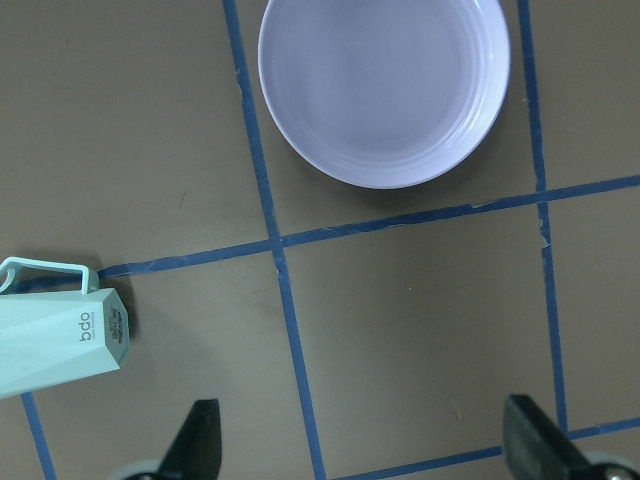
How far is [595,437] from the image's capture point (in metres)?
0.459

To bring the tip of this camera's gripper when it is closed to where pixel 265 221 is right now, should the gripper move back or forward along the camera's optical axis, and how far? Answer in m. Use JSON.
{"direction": "forward", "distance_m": 0.244}

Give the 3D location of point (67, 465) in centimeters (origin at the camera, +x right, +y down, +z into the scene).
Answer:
(-23.5, 20.6, 42.5)

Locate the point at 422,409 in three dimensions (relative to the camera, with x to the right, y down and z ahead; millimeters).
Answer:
(95, 160, 442)

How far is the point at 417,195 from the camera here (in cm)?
41.0

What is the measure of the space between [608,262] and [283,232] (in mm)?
303

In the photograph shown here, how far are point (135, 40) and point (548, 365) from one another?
0.468 m

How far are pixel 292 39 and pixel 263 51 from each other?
2.9 centimetres

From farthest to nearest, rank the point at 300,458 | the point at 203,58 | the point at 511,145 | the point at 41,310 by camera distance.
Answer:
1. the point at 300,458
2. the point at 511,145
3. the point at 203,58
4. the point at 41,310

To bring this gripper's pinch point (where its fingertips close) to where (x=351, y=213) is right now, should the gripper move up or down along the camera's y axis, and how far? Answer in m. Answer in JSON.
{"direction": "up", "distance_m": 0.082}

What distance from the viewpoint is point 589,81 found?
40.4cm

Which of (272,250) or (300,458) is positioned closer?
(272,250)

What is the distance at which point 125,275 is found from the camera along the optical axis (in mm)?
402

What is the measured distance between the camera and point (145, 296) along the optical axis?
1.333 feet

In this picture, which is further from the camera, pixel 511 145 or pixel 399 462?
pixel 399 462

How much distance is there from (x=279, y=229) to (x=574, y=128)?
0.275 metres

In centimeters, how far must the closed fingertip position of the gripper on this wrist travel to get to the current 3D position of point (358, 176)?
24.9

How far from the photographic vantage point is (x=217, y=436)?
143mm

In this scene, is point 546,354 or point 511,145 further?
point 546,354

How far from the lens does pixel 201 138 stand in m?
0.389

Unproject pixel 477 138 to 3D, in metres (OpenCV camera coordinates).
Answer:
(0.126, -0.084, 0.379)

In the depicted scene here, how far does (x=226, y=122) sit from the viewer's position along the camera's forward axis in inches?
15.29

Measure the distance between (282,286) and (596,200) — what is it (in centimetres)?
29.5

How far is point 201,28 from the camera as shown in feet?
1.233

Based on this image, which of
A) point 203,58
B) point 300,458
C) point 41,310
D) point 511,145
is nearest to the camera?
point 41,310

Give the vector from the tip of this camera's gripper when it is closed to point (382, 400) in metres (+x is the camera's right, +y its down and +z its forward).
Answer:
(0.044, 0.092, 0.277)
